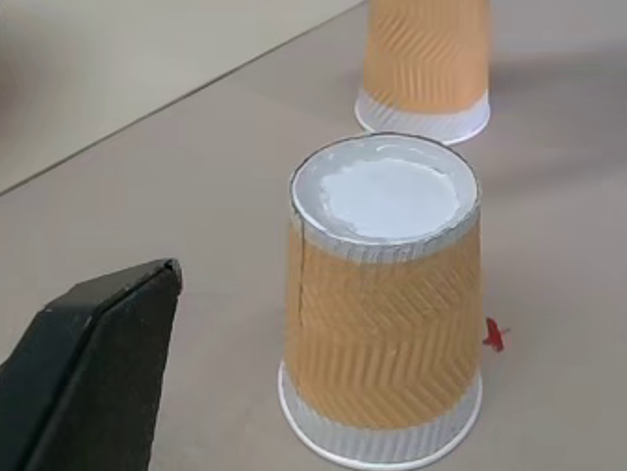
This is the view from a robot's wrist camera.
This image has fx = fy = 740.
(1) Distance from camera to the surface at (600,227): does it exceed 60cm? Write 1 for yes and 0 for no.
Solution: 0
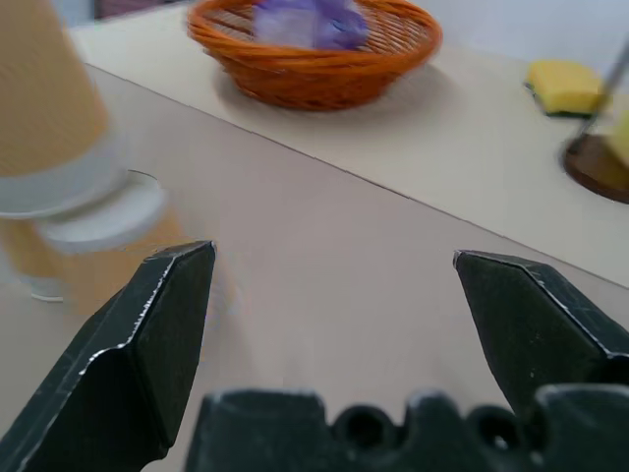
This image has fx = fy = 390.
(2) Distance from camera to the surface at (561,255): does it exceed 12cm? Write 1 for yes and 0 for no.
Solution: 1
